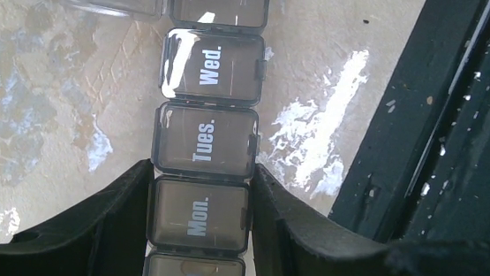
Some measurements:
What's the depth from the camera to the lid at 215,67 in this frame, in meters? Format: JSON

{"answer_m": 0.130}

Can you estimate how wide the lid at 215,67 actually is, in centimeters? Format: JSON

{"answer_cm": 2.6}

